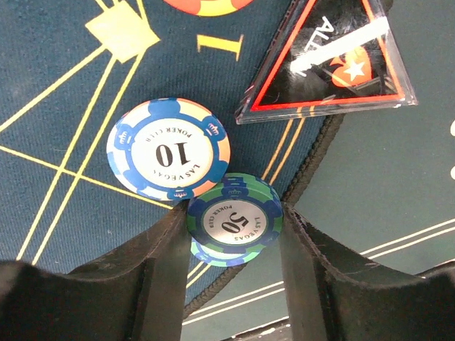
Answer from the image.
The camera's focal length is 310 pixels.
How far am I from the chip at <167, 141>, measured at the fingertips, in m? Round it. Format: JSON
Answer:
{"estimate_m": 0.06}
